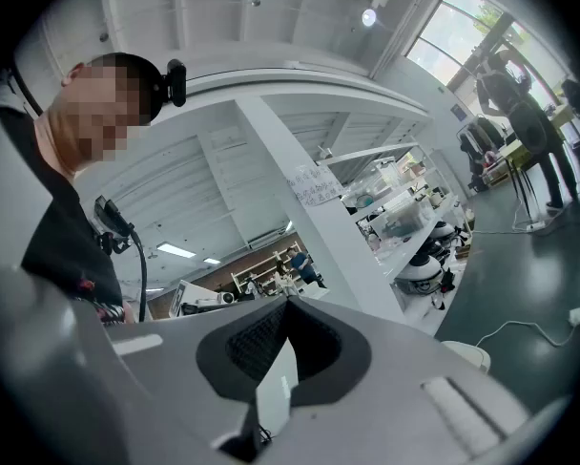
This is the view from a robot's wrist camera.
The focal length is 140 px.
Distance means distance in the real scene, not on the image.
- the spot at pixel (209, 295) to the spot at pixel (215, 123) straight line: 1472 mm
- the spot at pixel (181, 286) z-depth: 207 mm
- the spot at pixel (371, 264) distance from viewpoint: 675 mm
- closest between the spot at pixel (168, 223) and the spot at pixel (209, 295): the spot at pixel (209, 295)
